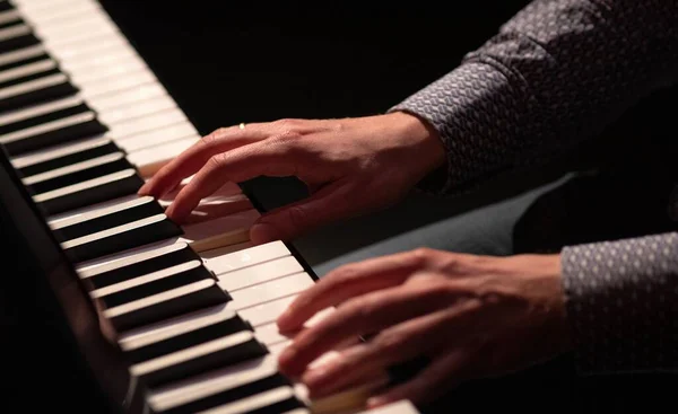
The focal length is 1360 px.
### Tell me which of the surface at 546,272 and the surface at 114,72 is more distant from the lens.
The surface at 114,72

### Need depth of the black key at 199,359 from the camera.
0.818 meters

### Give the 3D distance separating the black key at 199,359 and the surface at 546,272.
0.227 meters

